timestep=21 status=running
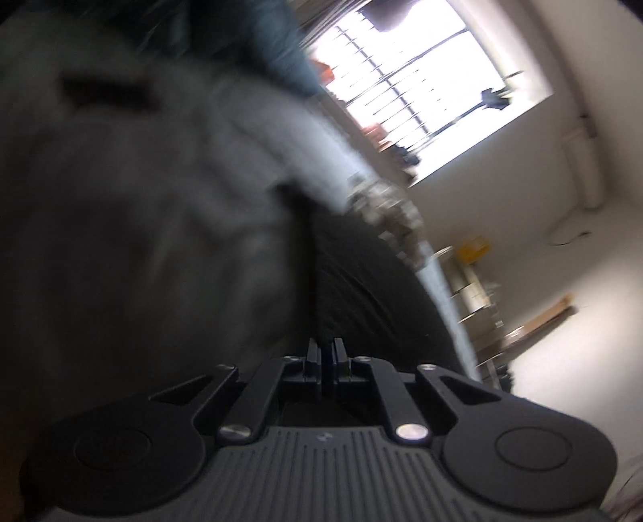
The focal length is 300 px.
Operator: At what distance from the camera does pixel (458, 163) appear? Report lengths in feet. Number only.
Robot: 7.1
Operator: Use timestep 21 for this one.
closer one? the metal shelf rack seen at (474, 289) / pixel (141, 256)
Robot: pixel (141, 256)
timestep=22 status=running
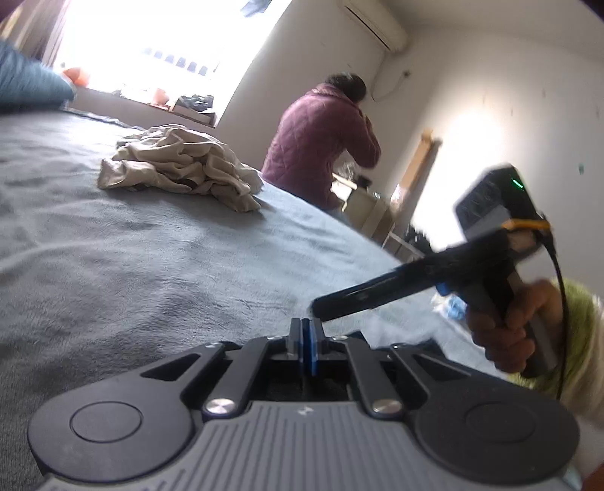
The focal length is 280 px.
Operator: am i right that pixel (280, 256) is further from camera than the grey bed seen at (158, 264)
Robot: Yes
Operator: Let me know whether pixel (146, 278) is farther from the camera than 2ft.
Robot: No
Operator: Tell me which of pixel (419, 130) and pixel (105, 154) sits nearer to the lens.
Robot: pixel (105, 154)
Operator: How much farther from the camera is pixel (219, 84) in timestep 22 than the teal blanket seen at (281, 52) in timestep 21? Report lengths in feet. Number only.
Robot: 4.2
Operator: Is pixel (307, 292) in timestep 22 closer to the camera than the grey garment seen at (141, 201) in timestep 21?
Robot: No
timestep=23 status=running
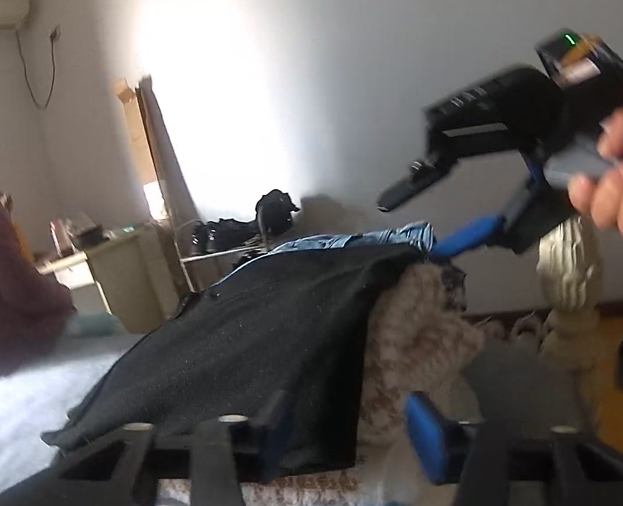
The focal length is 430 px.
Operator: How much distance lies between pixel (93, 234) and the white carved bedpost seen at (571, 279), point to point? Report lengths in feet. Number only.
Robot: 5.4
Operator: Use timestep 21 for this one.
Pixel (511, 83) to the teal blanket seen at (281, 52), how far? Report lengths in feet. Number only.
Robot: 8.5
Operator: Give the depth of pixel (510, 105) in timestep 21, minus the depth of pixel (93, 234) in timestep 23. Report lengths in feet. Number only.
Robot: 1.4
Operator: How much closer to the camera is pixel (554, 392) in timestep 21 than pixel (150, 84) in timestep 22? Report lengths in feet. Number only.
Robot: 1.3
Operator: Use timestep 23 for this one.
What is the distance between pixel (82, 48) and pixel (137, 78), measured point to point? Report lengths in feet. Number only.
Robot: 1.5
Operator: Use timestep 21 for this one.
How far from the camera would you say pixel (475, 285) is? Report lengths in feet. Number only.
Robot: 7.0
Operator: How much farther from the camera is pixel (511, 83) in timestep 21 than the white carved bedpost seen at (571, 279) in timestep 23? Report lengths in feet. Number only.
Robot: 5.3
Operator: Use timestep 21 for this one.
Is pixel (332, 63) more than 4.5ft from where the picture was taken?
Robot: Yes
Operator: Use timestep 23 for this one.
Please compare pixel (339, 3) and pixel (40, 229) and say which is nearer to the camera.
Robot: pixel (339, 3)
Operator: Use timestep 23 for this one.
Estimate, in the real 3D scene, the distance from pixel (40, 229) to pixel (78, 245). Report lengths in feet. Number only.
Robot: 2.2
